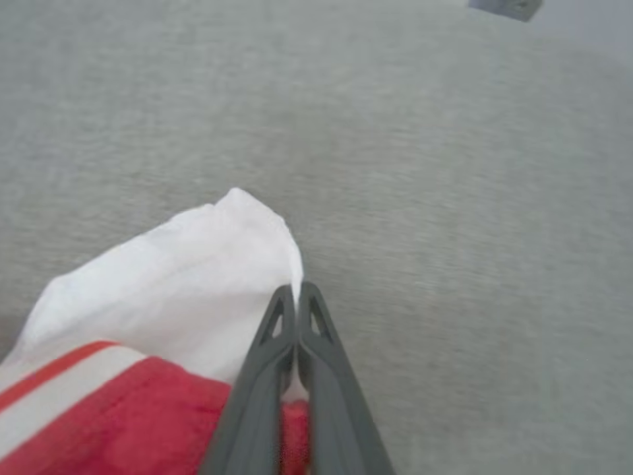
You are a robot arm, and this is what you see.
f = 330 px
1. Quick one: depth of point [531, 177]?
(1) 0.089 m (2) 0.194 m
(2) 0.194 m
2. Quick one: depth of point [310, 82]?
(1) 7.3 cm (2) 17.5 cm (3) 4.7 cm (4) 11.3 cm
(2) 17.5 cm
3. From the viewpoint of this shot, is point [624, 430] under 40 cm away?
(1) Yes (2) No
(1) Yes
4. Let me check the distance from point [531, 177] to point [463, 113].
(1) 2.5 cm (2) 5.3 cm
(2) 5.3 cm
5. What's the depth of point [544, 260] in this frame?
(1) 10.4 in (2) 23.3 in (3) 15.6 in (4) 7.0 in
(4) 7.0 in
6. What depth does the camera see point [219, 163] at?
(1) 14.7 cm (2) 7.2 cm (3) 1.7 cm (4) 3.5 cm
(1) 14.7 cm
